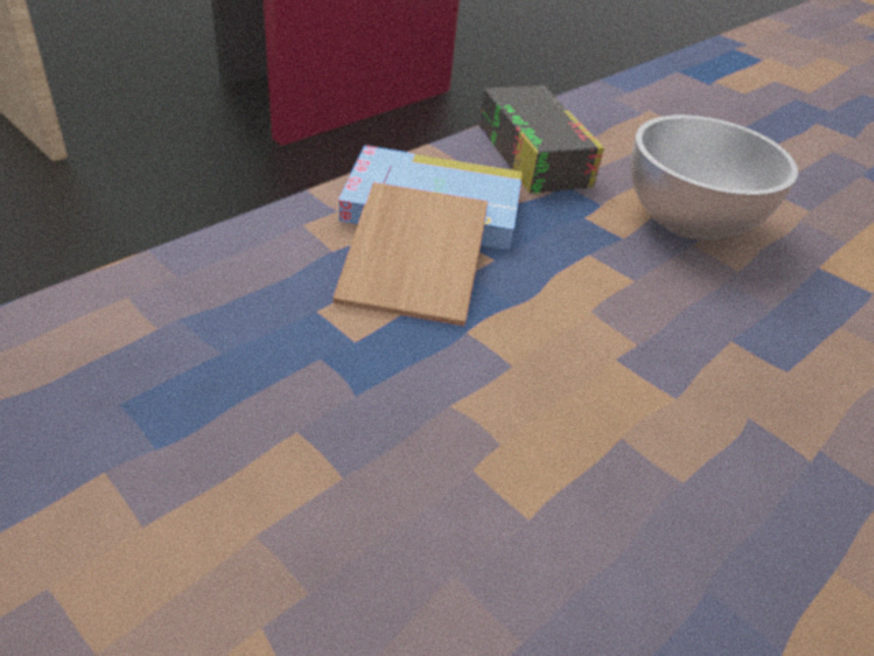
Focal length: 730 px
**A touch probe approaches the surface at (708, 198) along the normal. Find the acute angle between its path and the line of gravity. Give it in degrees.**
87 degrees

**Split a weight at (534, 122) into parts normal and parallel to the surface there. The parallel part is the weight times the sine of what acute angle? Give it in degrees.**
0 degrees

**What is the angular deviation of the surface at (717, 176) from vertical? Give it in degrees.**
35 degrees

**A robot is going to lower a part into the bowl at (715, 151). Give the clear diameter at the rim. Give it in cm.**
8.1 centimeters

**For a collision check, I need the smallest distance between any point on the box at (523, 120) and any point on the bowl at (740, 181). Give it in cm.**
1.8 centimeters

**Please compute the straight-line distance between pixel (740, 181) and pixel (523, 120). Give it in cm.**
13.5 centimeters

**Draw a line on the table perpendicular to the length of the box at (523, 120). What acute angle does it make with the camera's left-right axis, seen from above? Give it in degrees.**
23 degrees

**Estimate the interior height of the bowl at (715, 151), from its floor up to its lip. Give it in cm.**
4.4 centimeters

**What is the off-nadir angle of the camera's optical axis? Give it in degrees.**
49 degrees

